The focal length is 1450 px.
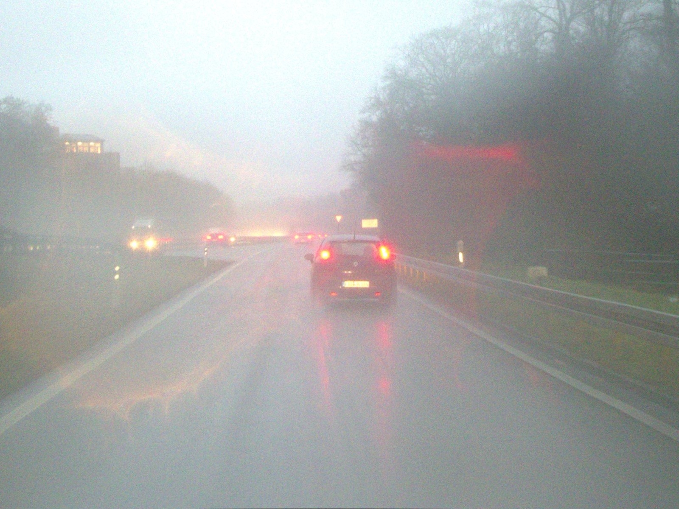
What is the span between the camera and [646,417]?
479 inches

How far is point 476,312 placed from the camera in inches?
1184

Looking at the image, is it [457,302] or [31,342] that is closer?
[31,342]

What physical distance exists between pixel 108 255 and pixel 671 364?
1432 cm

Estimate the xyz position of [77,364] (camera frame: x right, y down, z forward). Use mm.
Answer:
(-2989, 1246, 16586)

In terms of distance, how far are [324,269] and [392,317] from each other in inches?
61.6

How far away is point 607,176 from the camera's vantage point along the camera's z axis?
142 feet

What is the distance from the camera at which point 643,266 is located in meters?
40.2

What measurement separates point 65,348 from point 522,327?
783 cm

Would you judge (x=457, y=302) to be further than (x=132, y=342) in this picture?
Yes

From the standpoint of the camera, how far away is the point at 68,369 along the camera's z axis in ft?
53.3

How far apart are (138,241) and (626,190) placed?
20.3m

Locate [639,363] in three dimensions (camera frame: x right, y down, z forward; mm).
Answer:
(3251, 1178, 15811)

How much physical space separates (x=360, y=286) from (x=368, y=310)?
47 cm

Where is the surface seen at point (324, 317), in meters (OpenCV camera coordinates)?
(-0.27, 1.17, 27.37)

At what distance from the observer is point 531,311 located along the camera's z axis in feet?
79.0

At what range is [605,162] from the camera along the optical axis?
43.4 metres

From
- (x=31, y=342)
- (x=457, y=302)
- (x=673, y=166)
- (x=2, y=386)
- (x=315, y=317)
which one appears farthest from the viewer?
(x=673, y=166)

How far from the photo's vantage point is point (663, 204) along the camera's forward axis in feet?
130

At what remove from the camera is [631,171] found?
4312 cm

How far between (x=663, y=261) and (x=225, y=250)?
22285mm

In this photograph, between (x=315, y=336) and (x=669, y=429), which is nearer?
(x=669, y=429)

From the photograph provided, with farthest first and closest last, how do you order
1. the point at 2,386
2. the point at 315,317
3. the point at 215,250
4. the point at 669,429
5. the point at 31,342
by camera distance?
the point at 215,250 > the point at 315,317 > the point at 31,342 > the point at 2,386 > the point at 669,429
